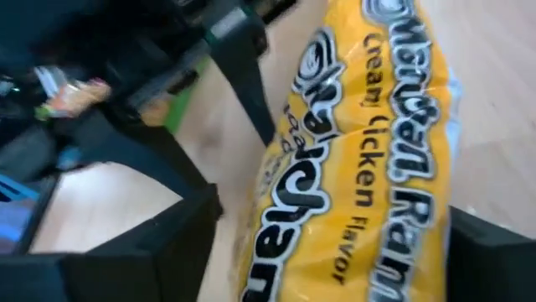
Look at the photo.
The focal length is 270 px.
How far should the hand move laterally to line up with the packet @ (343, 240)?
Right: 0.010m.

What's the distance from my viewpoint to the packet @ (343, 240)?
Around 0.071m.

